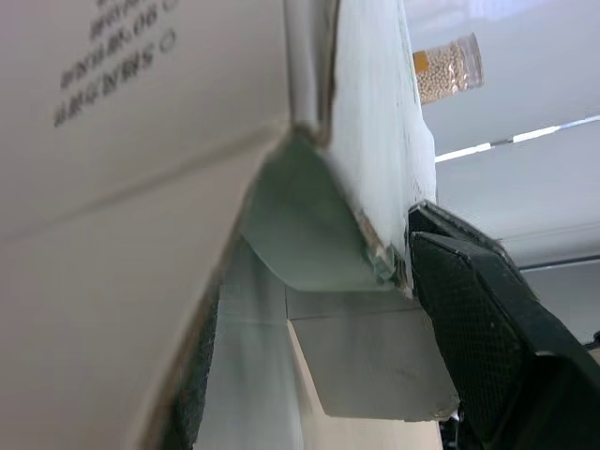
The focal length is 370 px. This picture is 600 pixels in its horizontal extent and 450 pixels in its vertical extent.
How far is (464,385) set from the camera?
0.073 metres

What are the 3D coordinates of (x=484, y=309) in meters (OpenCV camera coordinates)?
(0.032, 0.014, 0.064)

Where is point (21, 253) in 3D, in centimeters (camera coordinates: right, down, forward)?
(-4.9, 0.5, 6.6)

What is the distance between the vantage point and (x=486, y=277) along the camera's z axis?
6.6 cm

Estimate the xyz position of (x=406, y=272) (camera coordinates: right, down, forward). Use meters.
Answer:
(0.025, 0.011, 0.089)

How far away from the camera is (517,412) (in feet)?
0.199

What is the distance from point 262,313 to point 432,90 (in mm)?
349

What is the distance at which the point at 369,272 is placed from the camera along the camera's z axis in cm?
8.1

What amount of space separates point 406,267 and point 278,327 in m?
0.110

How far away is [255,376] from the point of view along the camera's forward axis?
165mm

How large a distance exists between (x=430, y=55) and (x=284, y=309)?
0.342m

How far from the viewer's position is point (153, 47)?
6.4 cm

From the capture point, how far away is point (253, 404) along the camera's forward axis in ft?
0.525

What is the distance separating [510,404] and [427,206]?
0.058m

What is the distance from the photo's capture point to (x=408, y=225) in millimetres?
103

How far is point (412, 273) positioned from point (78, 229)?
0.072 metres

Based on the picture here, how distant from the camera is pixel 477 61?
0.395 m
